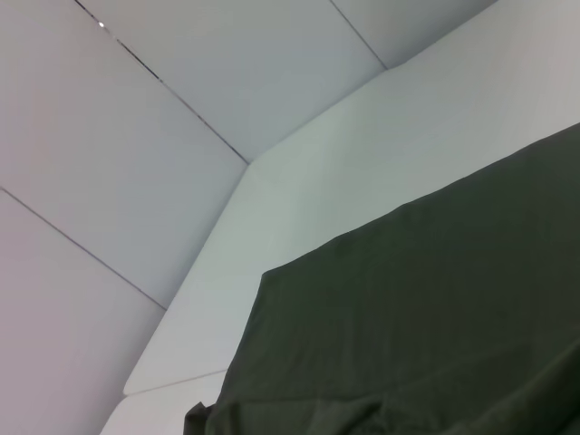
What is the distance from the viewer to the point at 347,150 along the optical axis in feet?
2.889

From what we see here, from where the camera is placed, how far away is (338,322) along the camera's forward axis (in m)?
0.563

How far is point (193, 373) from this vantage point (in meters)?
0.735

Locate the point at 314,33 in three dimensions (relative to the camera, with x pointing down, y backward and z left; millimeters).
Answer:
(-339, -1003, -34)

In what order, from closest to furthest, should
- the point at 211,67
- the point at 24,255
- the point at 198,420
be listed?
the point at 198,420
the point at 24,255
the point at 211,67

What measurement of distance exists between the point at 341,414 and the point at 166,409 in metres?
0.343

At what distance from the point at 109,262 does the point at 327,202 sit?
0.438 m

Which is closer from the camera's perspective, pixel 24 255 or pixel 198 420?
pixel 198 420

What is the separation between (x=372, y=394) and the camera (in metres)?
0.453

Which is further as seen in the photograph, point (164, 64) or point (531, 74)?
point (164, 64)

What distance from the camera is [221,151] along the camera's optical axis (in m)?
1.196

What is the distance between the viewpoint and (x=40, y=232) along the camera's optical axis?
0.926m

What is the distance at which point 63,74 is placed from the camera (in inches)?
39.46

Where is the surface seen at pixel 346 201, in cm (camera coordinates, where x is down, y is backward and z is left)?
(-2.4, -75.0, -7.0)

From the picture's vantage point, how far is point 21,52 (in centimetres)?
96.3

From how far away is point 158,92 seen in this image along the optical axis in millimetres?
1113

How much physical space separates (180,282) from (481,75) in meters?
0.663

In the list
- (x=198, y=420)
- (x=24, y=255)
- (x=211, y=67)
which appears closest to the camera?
(x=198, y=420)

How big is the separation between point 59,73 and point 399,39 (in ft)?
2.010

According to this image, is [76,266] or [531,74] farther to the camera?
[76,266]

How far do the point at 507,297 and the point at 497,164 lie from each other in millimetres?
178

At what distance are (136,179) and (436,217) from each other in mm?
672

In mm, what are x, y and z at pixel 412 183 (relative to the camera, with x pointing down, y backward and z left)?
(-42, -650, -139)
